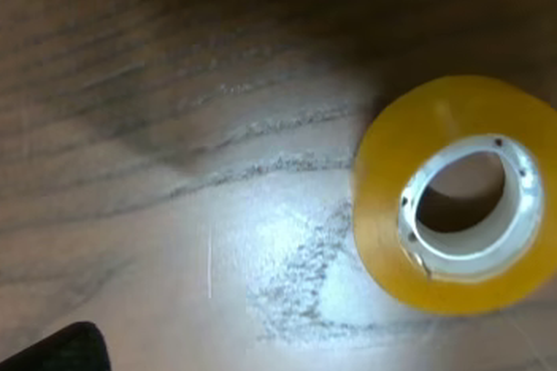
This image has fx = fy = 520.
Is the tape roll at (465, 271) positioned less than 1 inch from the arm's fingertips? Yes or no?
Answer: No.
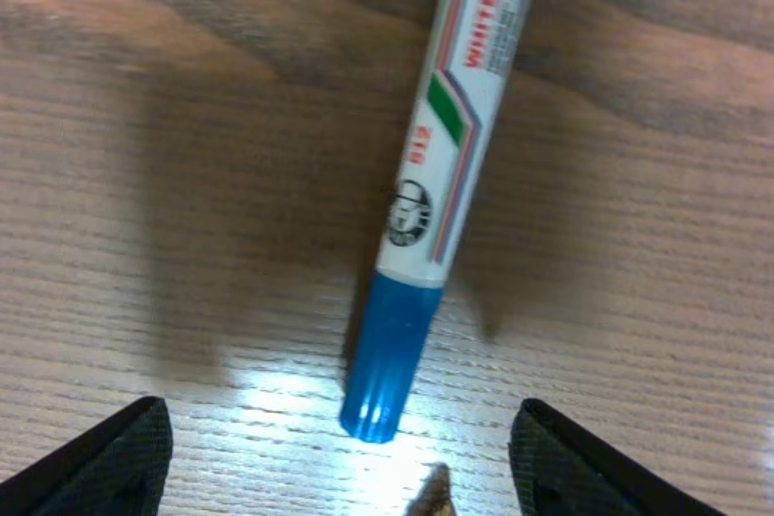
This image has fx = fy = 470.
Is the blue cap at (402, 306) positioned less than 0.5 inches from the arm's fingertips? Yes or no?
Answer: No.
